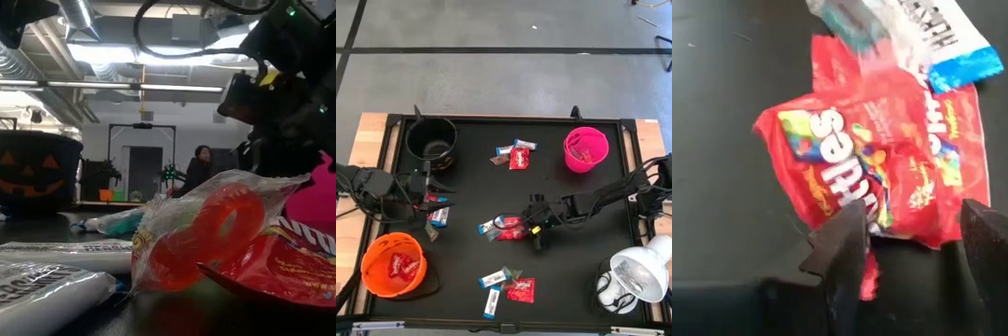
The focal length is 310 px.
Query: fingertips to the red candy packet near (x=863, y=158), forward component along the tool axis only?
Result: Around 8 mm forward.
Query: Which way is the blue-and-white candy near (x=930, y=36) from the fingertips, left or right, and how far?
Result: For the blue-and-white candy near (x=930, y=36): 12 mm to the right.
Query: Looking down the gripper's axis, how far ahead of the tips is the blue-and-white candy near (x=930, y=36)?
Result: Still 55 mm.
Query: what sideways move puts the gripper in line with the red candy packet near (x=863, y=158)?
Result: It comes to 17 mm to the left.
